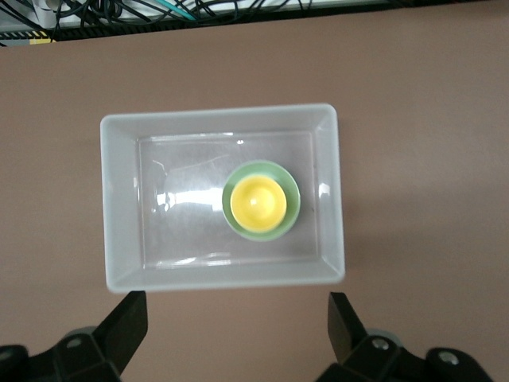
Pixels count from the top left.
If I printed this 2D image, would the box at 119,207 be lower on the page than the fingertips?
No.

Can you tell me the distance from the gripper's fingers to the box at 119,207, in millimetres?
Distance is 341mm.

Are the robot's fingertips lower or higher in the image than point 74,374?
The robot's fingertips are higher in the image.

